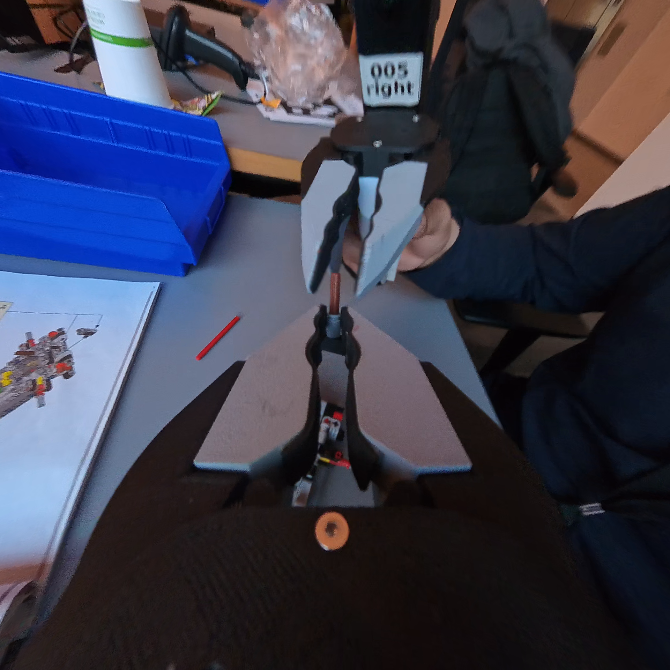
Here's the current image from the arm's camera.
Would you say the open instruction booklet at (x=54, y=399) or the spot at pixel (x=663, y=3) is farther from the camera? spot at pixel (x=663, y=3)
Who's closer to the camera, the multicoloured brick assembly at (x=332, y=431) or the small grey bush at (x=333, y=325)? small grey bush
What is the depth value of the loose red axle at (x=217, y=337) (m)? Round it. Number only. 0.28
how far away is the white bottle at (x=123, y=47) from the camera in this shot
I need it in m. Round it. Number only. 0.36
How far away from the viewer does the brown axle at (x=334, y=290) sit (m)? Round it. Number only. 0.14
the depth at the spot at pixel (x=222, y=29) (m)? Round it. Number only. 0.90
